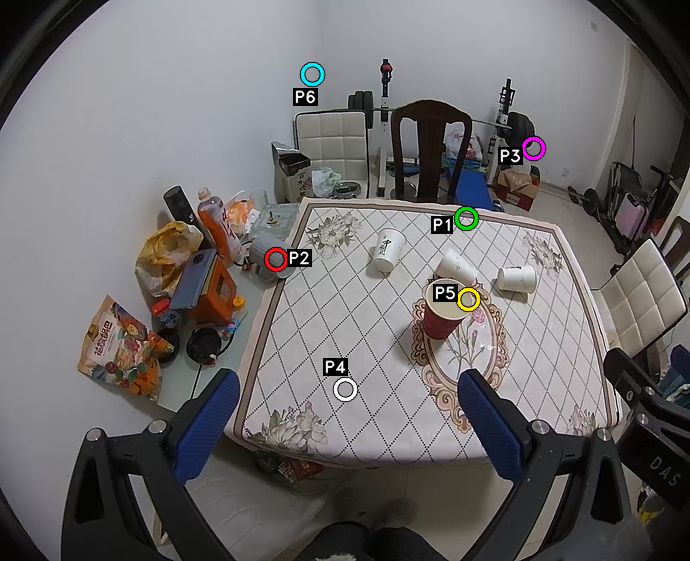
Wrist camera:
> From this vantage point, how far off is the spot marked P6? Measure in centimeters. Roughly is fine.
About 138 cm.
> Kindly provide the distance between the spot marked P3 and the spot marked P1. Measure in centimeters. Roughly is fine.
About 223 cm.
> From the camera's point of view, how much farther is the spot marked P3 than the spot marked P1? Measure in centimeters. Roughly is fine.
About 112 cm.
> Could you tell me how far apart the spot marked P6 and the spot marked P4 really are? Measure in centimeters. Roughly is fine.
About 195 cm.
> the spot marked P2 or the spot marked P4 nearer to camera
The spot marked P4.
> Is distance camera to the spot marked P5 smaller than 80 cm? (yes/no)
Yes.
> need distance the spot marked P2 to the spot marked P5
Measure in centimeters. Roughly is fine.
About 42 cm.
